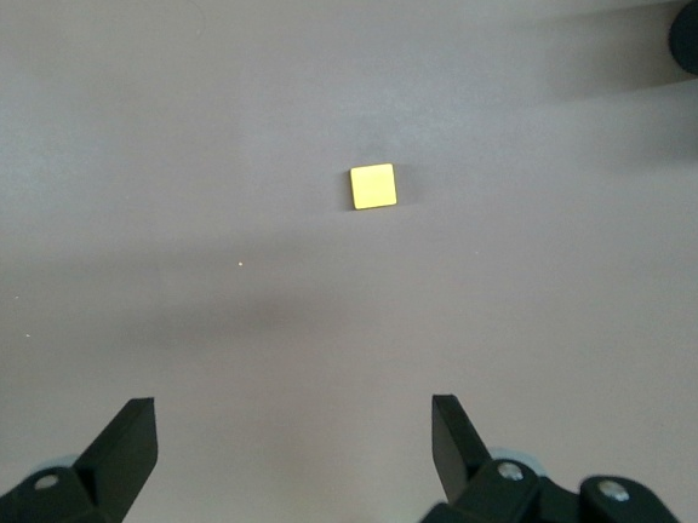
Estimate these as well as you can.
which direction should the robot hand go, and how much, to face the yellow block straight on
[A] 0.072 metres to the left / 0.077 metres up
[B] 0.072 metres to the right / 0.077 metres down
[C] 0.072 metres to the left / 0.077 metres down
[D] 0.072 metres to the right / 0.077 metres up
Answer:
D
How far forward along the gripper's axis does the yellow block sit relative to the gripper's fingertips?
[A] 0.187 metres
[B] 0.279 metres
[C] 0.417 metres
Answer:
C
